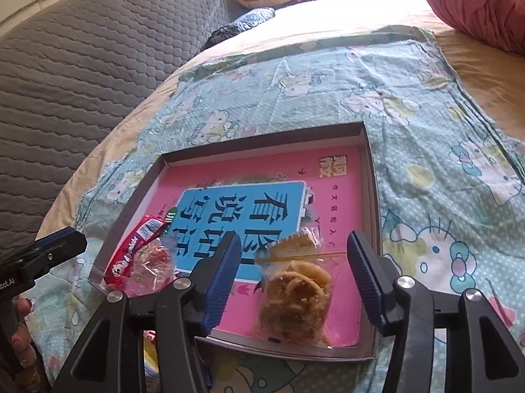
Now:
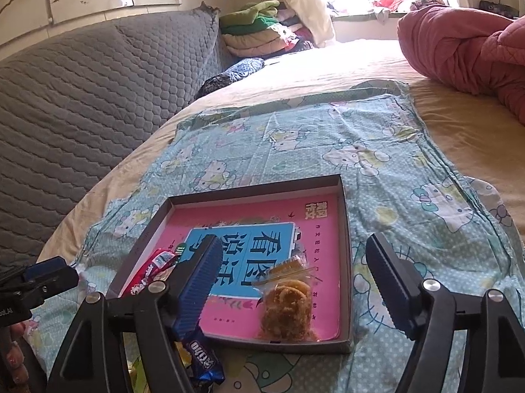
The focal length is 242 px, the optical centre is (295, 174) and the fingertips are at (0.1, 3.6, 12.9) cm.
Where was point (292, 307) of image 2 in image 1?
[302, 306]
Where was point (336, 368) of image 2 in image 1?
[351, 383]
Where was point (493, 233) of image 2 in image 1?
out of view
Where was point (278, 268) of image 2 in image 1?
[283, 244]
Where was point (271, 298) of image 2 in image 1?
[274, 289]
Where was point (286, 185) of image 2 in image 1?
[297, 135]
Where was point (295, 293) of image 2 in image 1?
[308, 286]
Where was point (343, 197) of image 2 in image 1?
[368, 150]
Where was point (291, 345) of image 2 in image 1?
[297, 354]
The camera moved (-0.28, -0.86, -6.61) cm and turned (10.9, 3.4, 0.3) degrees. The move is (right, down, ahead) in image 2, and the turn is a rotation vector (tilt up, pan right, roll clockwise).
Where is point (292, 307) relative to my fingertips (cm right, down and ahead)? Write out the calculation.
Match in image 1: (302, 306)
Lens distortion: large, but it has little effect on this depth
Without the rotation = (302, 306) rotated by (-10.9, -3.4, -0.3) degrees = (288, 374)
Disparity in y = 374 − 307 = 67 px
Pixels from centre = 374 − 174 = 200 px
Depth = (focal length × move down − pixels from centre × move ahead) / disparity = (242 × (-0.86) − 200 × (-6.61)) / 67 = (-208.12 − (-1322)) / 67 = 1113.88 / 67 = 16.6 cm
Right of the camera ≈ -0.2 cm
Down from the camera ≈ 10.3 cm
From the fingertips = (right, down, depth) − fingertips = (-0.2, 10.3, 16.6) − (0.1, 3.6, 12.9) = (-0.3, 6.7, 3.7) cm
Between the fingers? no
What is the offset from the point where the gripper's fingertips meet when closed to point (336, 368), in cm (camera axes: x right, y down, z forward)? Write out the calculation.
Match in image 1: (351, 383)
Lens distortion: too large to triangulate
Estimated depth ≈ 14.8 cm
Right of the camera ≈ 3.4 cm
Down from the camera ≈ 16.0 cm
From the fingertips = (right, down, depth) − fingertips = (3.4, 16.0, 14.8) − (0.1, 3.6, 12.9) = (3.3, 12.4, 1.9) cm
Between the fingers? no
